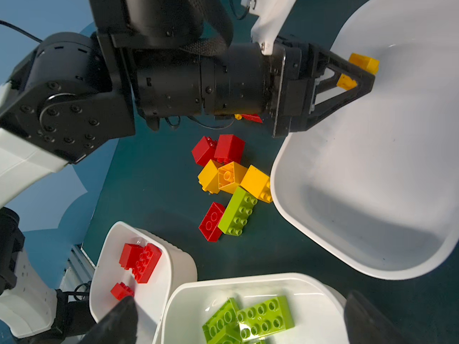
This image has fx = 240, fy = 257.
> To back the gripper away from the yellow lego @ (209, 173) along the image's horizontal axis, should it move left or right?
a: left b: right
b
> Is a 400 millimetres forward movement of the gripper going to overshoot the yellow brick @ (232, 172) with the fingertips?
a: Yes b: No
a
> Would the fingertips overshoot the level of the yellow lego @ (209, 173) were the gripper moved 200 millimetres forward along its axis?
a: No b: Yes
a
